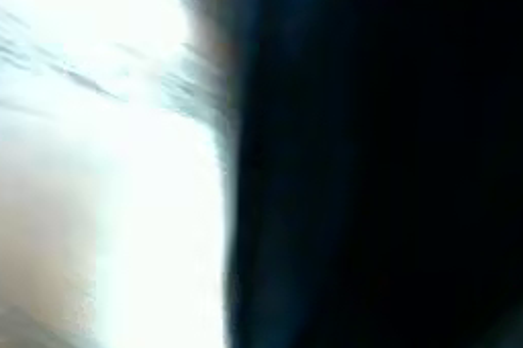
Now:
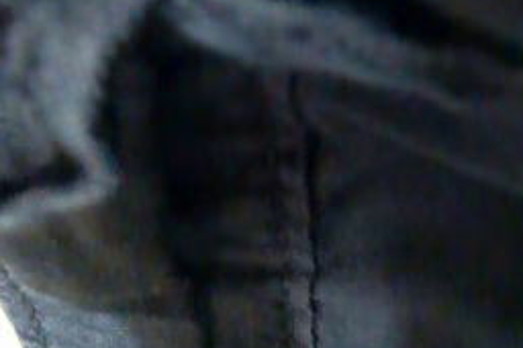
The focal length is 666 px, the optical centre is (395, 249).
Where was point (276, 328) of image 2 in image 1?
moved
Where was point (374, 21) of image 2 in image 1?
moved
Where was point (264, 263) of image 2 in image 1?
moved
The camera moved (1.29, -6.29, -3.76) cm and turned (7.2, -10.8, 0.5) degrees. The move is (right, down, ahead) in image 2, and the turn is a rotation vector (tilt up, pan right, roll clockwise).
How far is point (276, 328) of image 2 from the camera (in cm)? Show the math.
Same point in image 1: it moved, so can't triangulate
Depth by eye ≈ 9.1 cm
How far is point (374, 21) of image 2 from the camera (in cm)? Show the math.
Same point in image 1: it moved, so can't triangulate
Depth by eye ≈ 7.1 cm
